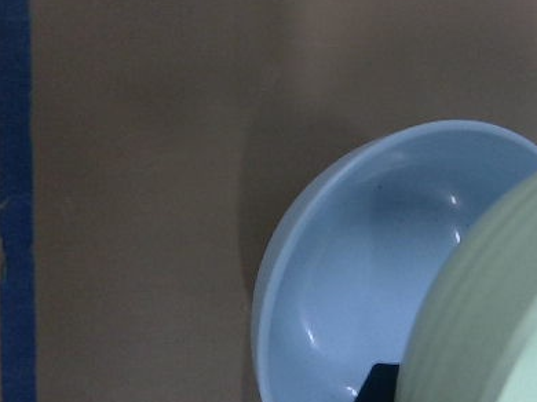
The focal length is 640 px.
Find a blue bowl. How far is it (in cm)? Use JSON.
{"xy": [364, 241], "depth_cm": 24.3}
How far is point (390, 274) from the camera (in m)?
0.251
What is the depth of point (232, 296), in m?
0.235
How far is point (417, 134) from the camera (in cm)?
20.0
